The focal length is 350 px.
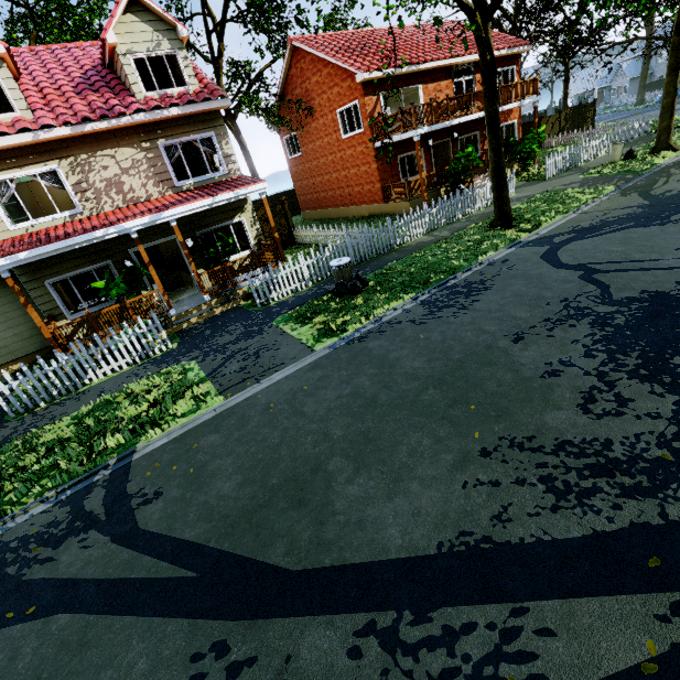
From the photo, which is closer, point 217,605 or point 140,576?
point 217,605

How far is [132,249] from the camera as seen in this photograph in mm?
12219

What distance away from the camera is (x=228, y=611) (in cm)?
353

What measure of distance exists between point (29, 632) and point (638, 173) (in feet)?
73.5

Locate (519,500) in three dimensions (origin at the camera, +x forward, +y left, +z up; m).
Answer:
(3.81, -1.94, -1.74)

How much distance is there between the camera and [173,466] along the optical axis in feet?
18.9

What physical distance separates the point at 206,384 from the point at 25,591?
14.1ft

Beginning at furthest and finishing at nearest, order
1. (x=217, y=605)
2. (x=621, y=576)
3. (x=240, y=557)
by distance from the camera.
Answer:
1. (x=240, y=557)
2. (x=217, y=605)
3. (x=621, y=576)

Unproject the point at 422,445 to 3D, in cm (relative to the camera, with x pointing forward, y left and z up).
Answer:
(482, -113, -145)

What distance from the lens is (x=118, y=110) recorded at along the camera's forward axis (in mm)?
10740

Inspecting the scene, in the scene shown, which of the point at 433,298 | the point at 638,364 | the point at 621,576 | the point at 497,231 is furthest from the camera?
the point at 497,231

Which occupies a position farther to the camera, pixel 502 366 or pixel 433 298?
pixel 433 298

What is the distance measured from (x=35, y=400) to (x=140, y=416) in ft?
12.5

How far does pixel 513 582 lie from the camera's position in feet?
10.4

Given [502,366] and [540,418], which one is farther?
[502,366]

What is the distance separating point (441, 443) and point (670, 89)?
22.0 meters

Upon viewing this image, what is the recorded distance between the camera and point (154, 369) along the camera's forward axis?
924 centimetres

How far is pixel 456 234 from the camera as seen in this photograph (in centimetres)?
1338

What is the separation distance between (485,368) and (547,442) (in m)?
1.78

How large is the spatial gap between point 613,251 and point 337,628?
10.1 meters

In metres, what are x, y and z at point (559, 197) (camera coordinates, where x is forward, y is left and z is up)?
(14.67, -9.03, 5.85)

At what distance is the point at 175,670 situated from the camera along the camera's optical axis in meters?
3.18

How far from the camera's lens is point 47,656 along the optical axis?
3.56 metres
